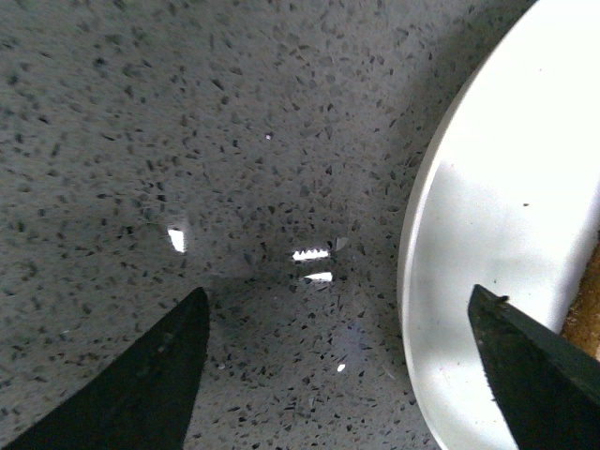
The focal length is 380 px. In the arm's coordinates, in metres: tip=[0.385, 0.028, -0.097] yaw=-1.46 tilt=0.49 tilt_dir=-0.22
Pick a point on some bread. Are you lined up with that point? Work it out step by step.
Bread: at (582, 323)
Going straight down, the gripper lands at: (332, 294)
Offset right in the picture ≈ 0.085 m
Offset up in the picture ≈ -0.012 m
Picture right, in the arm's axes = (cos(yaw), sin(yaw)) = (cos(-1.46), sin(-1.46)) = (0.111, -0.994)
Picture up, in the arm's axes = (-sin(yaw), cos(yaw)) = (0.994, 0.111)
Move = offset right × picture right + offset up × picture up = 0.085 × (0.111, -0.994) + (-0.012) × (0.994, 0.111) = (-0.002, -0.086) m
Target = tip + move = (0.385, 0.028) + (-0.002, -0.086) = (0.383, -0.058) m
Length of the move = √((-0.002)² + (-0.086)²) = 0.086 m
Lined up (within 0.02 m)? 0.086 ≥ 0.02, so no
